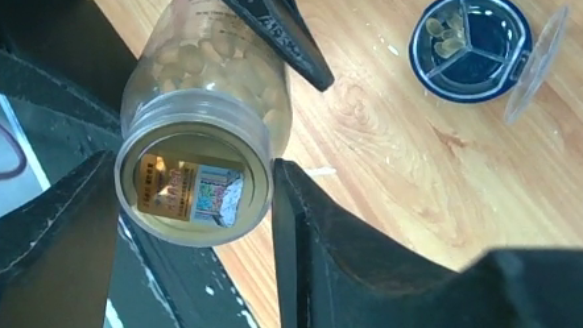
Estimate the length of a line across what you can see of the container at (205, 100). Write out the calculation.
Physical span ~ 4.9 cm
Edges: (124, 96), (287, 143)
Span in the image = sqrt((287 - 124)**2 + (143 - 96)**2) = 170 px
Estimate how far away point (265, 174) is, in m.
0.138
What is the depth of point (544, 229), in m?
0.356
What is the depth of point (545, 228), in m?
0.355
